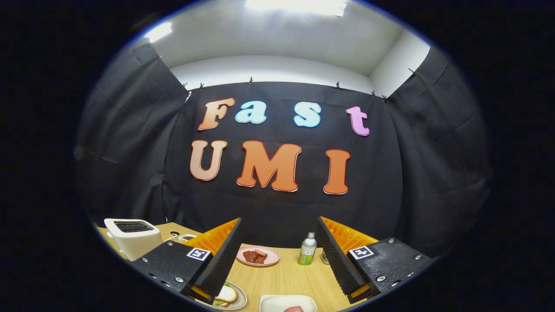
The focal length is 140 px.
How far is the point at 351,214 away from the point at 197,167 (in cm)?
109.6

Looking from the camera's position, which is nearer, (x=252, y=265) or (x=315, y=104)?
(x=252, y=265)

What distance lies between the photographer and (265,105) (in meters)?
0.982

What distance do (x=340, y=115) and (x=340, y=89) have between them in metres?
0.379

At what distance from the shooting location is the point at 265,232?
29.19 inches

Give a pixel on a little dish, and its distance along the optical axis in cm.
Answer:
(258, 256), 47.5 cm

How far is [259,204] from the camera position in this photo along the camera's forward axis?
79.2cm

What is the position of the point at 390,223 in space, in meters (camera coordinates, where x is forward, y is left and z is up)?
(0.692, -0.778, -0.506)

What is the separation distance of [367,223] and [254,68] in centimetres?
246.1

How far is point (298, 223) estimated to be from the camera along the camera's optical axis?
29.42 inches

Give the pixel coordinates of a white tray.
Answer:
[277, 302]

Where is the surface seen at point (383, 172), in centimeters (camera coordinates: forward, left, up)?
(80.6, -70.4, -8.5)

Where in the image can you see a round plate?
(239, 301)

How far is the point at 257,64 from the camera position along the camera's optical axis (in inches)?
67.21

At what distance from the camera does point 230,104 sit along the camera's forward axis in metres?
1.026

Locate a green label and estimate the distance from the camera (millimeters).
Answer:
(308, 249), 439 millimeters

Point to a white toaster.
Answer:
[130,236]

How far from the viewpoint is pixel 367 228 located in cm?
70.7

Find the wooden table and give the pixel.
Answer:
[286, 275]

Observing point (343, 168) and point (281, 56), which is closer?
point (343, 168)

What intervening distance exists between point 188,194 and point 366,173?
4.124ft

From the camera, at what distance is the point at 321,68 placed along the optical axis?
1755 mm

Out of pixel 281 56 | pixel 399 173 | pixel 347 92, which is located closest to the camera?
pixel 399 173
